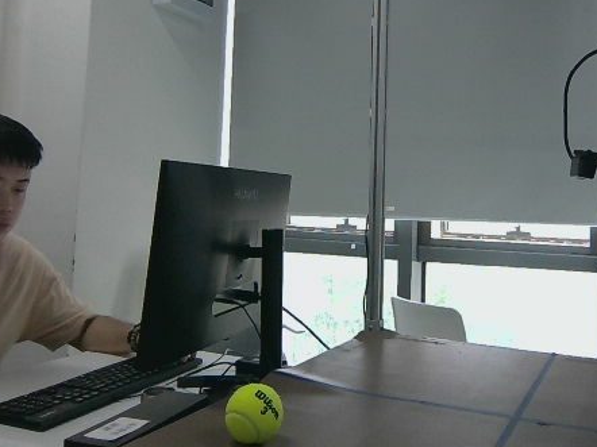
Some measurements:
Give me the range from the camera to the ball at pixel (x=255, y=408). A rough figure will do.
approx. 74 centimetres
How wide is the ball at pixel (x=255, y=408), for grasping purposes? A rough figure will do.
approx. 7 centimetres
